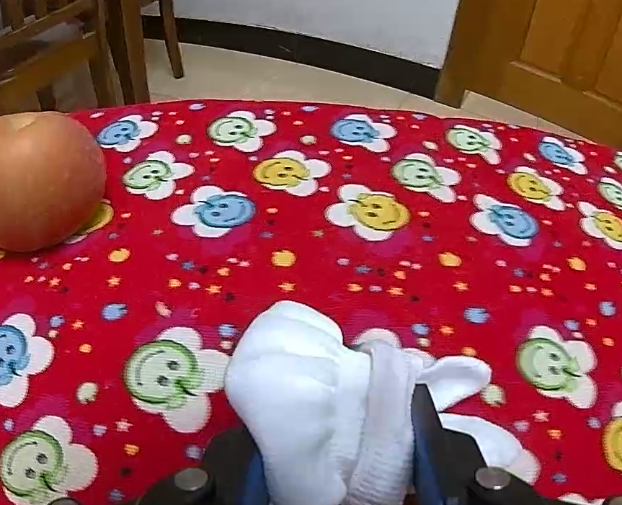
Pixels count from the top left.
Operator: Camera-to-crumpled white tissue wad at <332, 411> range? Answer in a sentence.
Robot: The crumpled white tissue wad at <332, 411> is at a depth of 96 mm.
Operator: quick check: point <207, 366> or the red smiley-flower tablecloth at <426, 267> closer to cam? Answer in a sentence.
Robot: Between point <207, 366> and the red smiley-flower tablecloth at <426, 267>, the one closer to the camera is point <207, 366>.
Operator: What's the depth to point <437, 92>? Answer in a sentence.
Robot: From the lens, point <437, 92> is about 1518 mm away.
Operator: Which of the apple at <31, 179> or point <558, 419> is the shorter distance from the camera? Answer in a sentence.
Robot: For the apple at <31, 179> versus point <558, 419>, closer to the camera is point <558, 419>.
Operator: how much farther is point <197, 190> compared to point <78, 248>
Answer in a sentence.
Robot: Depth-wise, point <197, 190> exceeds point <78, 248> by 32 mm.
